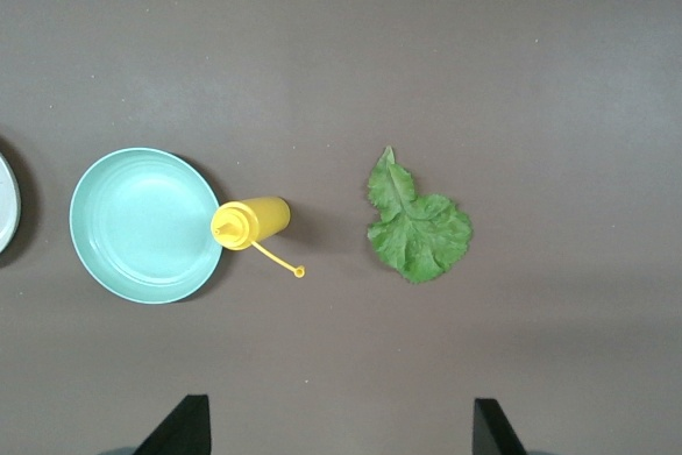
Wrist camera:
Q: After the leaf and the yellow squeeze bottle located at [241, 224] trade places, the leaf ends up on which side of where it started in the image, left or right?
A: left
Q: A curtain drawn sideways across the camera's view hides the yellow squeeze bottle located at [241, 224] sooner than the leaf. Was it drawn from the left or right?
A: left
